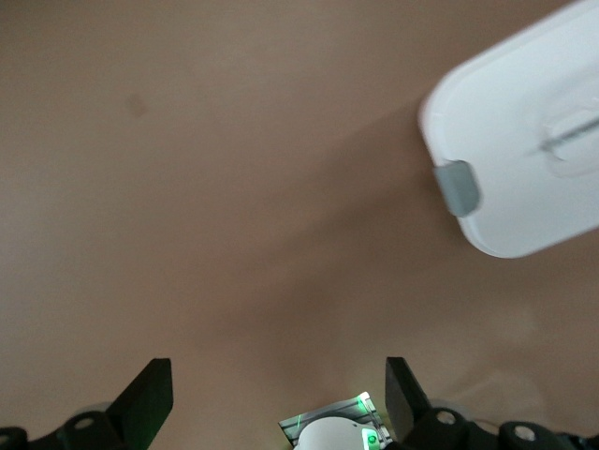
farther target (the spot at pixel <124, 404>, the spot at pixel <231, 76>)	spot at pixel <231, 76>
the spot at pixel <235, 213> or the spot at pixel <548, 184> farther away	spot at pixel <235, 213>
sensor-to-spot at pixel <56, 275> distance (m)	0.636
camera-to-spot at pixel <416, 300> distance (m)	0.631
